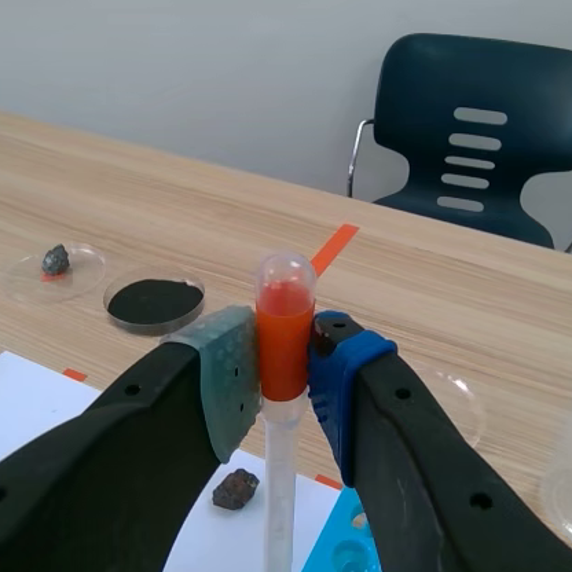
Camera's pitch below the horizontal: 36°
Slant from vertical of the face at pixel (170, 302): 88°
